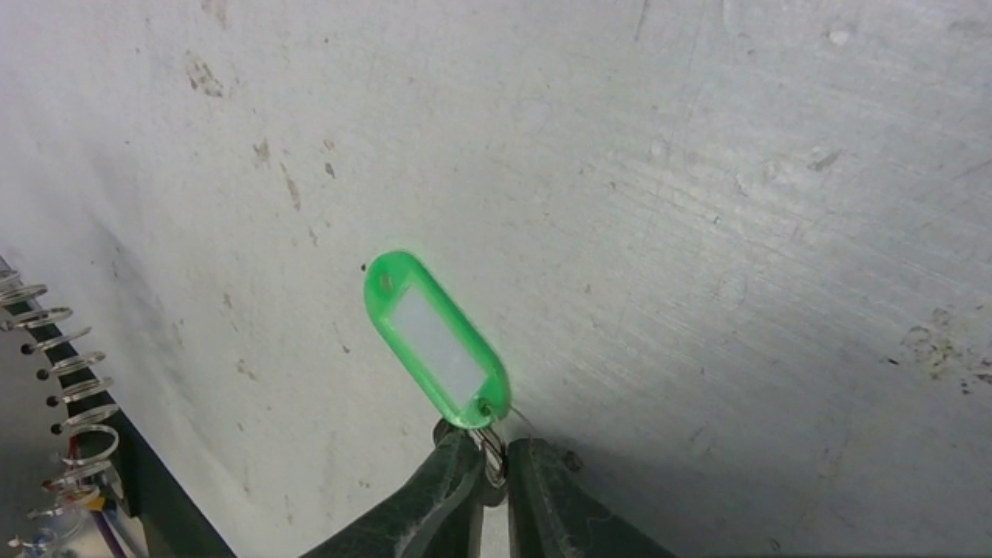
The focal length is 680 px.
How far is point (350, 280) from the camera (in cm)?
17.9
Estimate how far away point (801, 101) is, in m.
0.09
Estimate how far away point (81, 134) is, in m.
0.29
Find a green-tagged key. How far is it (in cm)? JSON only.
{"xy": [447, 356], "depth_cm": 16.0}
